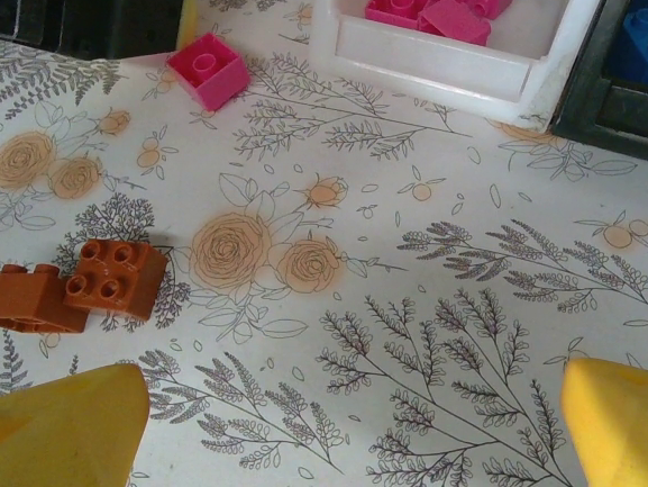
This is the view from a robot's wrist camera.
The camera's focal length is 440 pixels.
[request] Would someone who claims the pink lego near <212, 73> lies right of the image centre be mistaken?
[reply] yes
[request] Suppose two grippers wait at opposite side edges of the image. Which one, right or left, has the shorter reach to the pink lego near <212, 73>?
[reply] left
